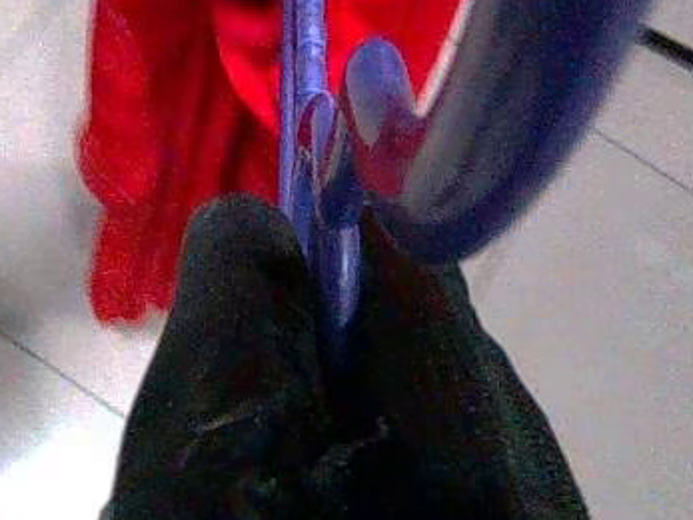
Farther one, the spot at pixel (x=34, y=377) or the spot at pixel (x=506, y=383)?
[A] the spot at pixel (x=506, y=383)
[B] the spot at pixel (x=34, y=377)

[B] the spot at pixel (x=34, y=377)

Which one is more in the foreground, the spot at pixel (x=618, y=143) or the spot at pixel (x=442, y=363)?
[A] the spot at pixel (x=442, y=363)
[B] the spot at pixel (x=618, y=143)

[A] the spot at pixel (x=442, y=363)

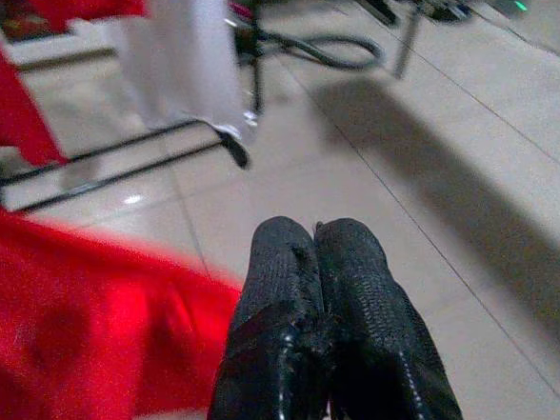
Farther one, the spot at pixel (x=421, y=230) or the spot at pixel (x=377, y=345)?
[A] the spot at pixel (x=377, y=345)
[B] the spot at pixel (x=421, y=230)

[B] the spot at pixel (x=421, y=230)

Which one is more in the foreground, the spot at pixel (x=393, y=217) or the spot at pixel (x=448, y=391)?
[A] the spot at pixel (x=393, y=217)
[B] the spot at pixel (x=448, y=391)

[B] the spot at pixel (x=448, y=391)

